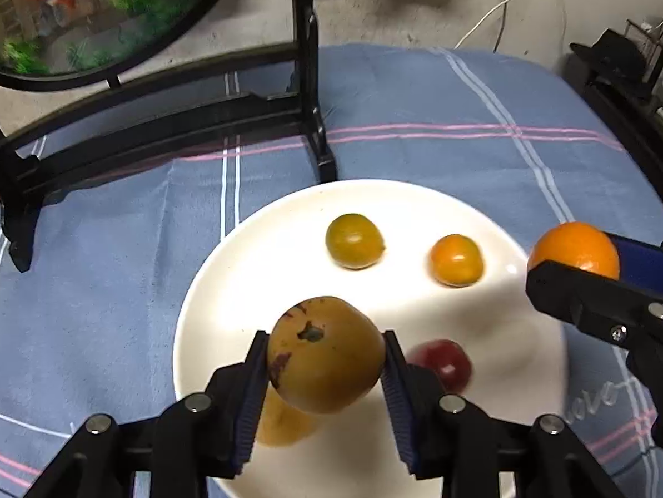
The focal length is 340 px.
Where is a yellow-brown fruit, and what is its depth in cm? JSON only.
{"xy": [324, 349], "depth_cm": 10.0}
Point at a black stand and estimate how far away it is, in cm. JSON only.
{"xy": [62, 173], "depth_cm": 28.0}
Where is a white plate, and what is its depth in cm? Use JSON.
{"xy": [340, 489], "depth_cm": 16.6}
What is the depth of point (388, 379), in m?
0.103
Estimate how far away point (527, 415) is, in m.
0.174
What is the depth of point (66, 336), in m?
0.219
